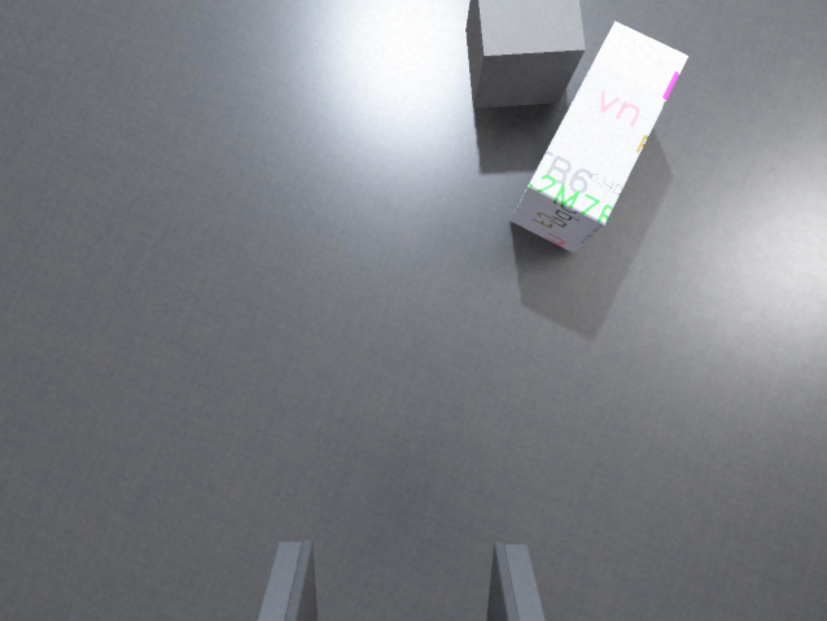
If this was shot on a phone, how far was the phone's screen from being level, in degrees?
9°
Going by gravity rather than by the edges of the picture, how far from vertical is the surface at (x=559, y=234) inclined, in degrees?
0°
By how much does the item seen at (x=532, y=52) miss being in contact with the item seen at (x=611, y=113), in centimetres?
0.6 cm
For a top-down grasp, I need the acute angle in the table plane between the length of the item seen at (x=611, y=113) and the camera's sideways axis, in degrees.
62°
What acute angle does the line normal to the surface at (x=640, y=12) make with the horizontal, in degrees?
90°
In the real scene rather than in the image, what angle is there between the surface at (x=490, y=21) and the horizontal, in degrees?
0°
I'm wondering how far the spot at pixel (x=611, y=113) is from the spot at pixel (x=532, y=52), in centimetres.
4.2 cm
